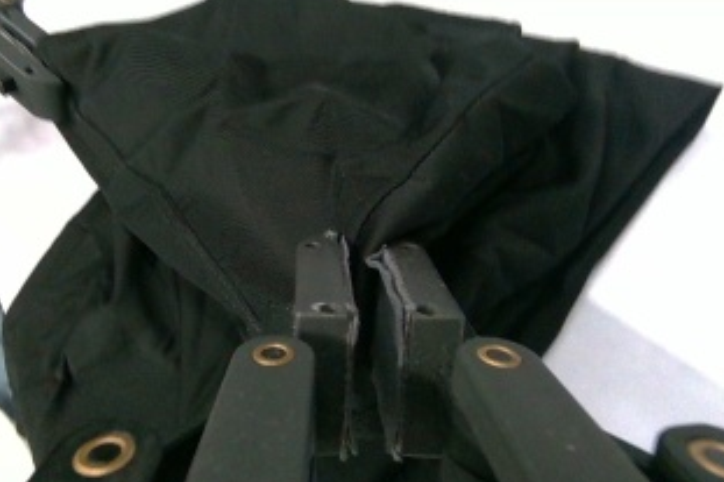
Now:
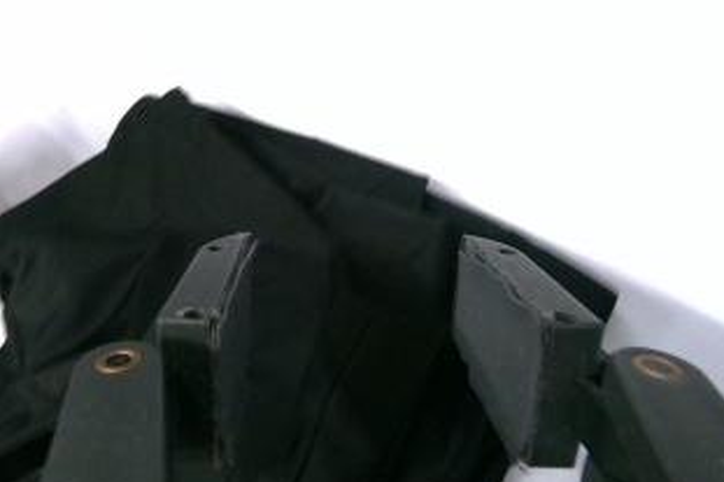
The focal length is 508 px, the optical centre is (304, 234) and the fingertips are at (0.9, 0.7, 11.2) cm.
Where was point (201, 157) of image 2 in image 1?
[296, 5]
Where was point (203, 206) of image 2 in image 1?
[296, 40]
